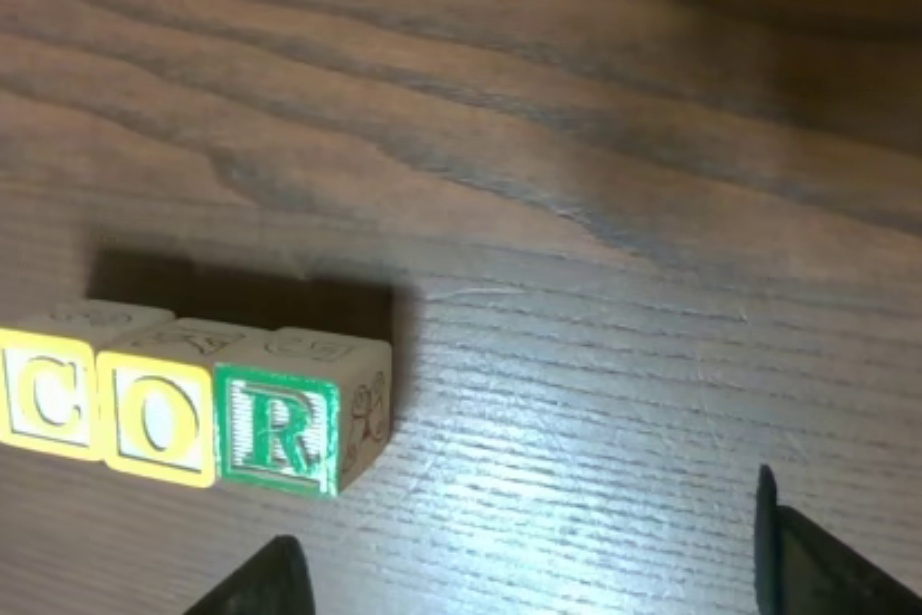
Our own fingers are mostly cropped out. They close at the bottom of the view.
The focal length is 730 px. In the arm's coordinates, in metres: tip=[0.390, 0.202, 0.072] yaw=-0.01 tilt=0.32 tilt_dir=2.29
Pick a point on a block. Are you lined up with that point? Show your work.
Block: pixel (43, 347)
Going straight down, the gripper lands at: (586, 402)
Error right in the picture ≈ -0.121 m
Error up in the picture ≈ 0.015 m
Picture right, in the arm's axes = (cos(yaw), sin(yaw)) = (cos(-0.01), sin(-0.01)) = (1.000, -0.010)
Picture up, in the arm's axes = (-sin(yaw), cos(yaw)) = (0.010, 1.000)
Move = error right × picture right + error up × picture up = -0.121 × (1.000, -0.010) + 0.015 × (0.010, 1.000) = (-0.121, 0.016) m
New position = tip + move = (0.390, 0.202) + (-0.121, 0.016) = (0.269, 0.218) m
Distance to move = √((-0.121)² + 0.016²) = 0.122 m
Lined up (within 0.02 m)? 0.122 ≥ 0.02, so no
